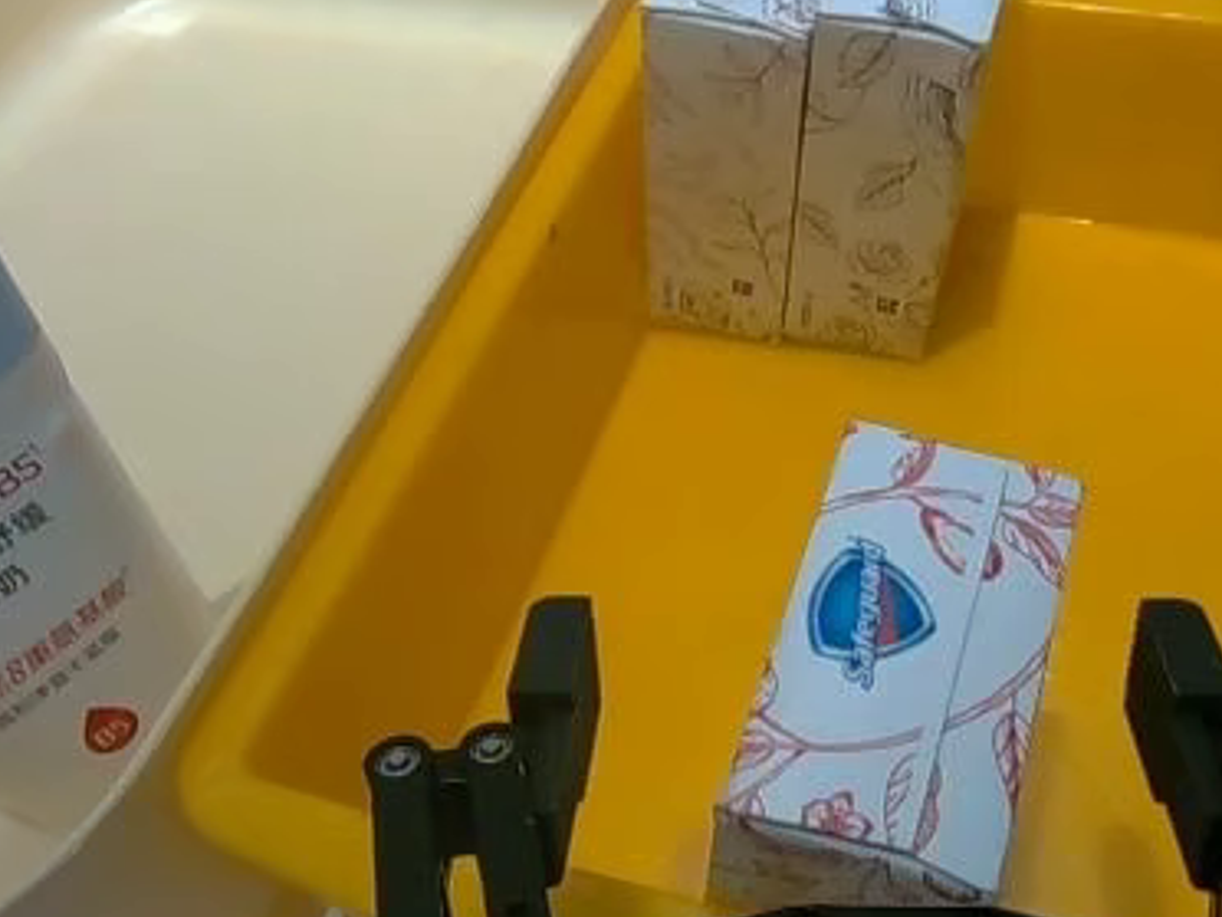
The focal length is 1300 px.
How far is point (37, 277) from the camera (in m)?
0.38
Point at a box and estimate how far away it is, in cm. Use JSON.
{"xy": [872, 783], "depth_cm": 15.3}
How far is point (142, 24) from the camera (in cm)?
44.8
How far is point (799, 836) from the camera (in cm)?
15.2
